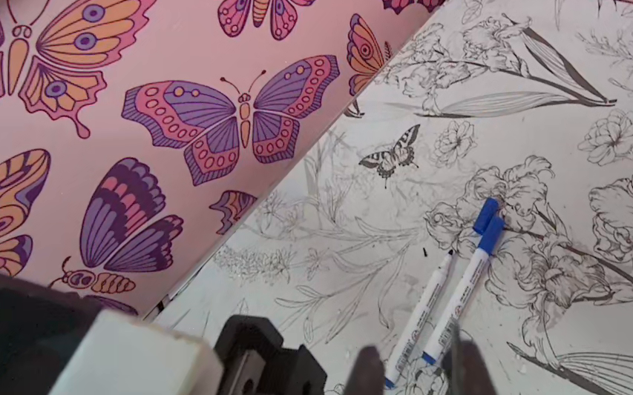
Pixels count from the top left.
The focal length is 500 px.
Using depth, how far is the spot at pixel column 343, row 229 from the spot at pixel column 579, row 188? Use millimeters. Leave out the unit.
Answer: 273
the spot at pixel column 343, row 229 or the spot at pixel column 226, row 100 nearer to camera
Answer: spot at pixel column 343, row 229
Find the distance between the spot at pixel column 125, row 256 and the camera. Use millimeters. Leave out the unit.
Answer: 771
